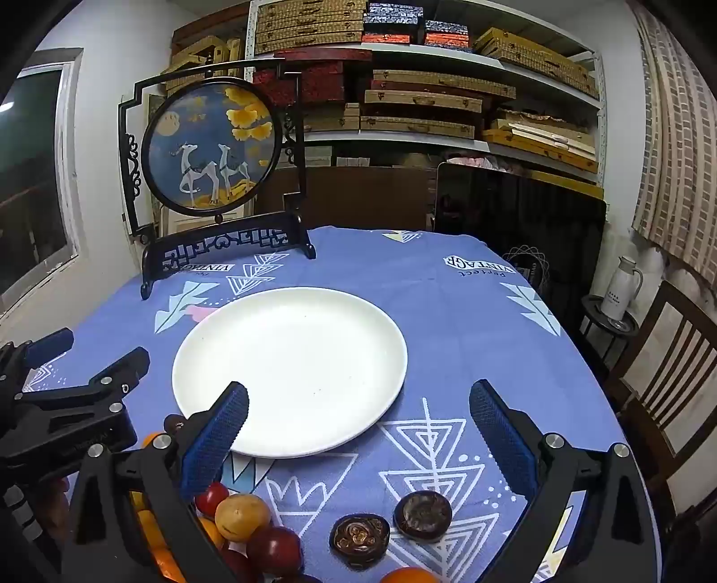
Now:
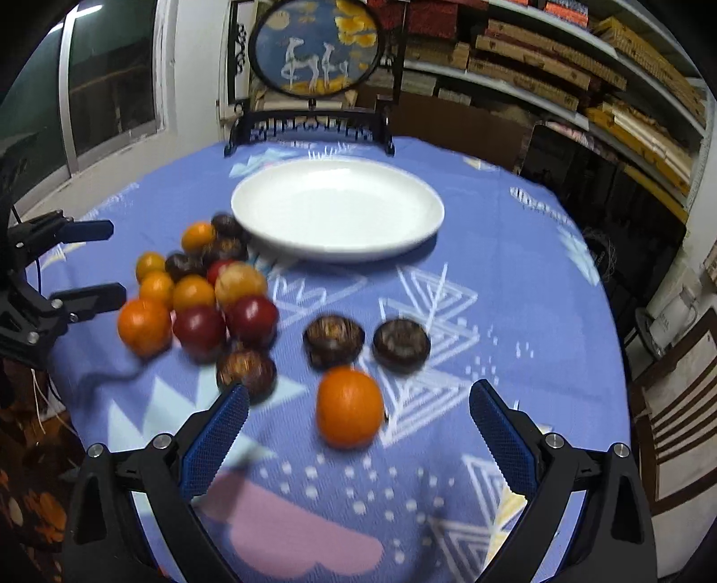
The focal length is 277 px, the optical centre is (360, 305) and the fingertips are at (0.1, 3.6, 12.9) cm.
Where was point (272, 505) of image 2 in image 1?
out of view
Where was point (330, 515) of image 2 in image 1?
out of view
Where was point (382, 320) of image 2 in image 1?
[395, 498]
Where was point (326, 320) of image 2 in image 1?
[347, 529]
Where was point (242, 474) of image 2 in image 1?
out of view
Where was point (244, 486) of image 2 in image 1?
out of view
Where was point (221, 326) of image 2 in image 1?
[251, 569]
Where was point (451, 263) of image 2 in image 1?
[428, 392]
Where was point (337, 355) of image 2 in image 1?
[373, 555]
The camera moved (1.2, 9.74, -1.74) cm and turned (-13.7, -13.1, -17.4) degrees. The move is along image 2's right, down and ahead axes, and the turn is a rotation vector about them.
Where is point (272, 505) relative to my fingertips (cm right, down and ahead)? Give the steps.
Same point in image 1: out of view, so can't triangulate
Estimated depth: about 11.4 cm
Right of the camera: about -4.7 cm
Down from the camera: about 10.7 cm
Offset = (right, down, depth) - fingertips = (-4.7, 10.7, 11.4) - (0.1, 3.6, 12.9) = (-4.8, 7.1, -1.5) cm
Between the fingers? no
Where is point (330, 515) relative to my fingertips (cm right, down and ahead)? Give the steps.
Same point in image 1: out of view, so can't triangulate
Estimated depth: about 11.6 cm
Right of the camera: about -1.6 cm
Down from the camera: about 11.2 cm
Offset = (right, down, depth) - fingertips = (-1.6, 11.2, 11.6) - (0.1, 3.6, 12.9) = (-1.7, 7.6, -1.3) cm
Between the fingers? no
